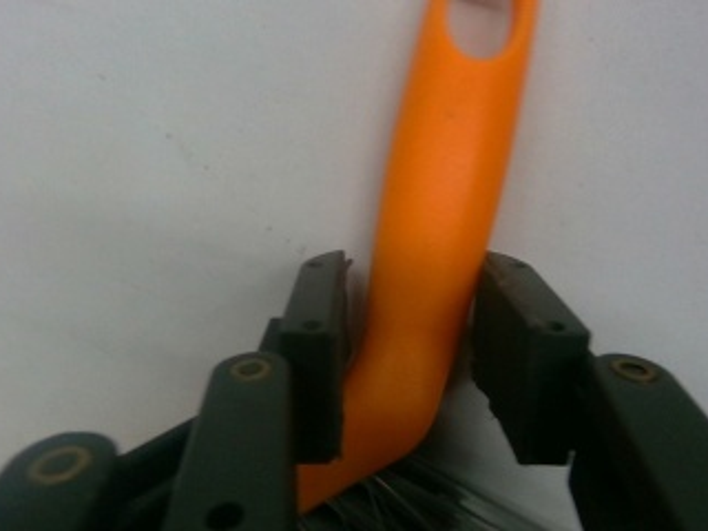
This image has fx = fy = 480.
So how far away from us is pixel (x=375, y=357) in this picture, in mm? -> 94 mm
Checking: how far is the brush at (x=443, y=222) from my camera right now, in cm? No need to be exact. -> 10 cm
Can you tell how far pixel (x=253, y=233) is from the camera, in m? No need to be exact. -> 0.11 m
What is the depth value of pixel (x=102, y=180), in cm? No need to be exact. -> 11 cm
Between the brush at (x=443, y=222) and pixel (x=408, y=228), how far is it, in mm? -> 7 mm
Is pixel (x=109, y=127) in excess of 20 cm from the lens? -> no
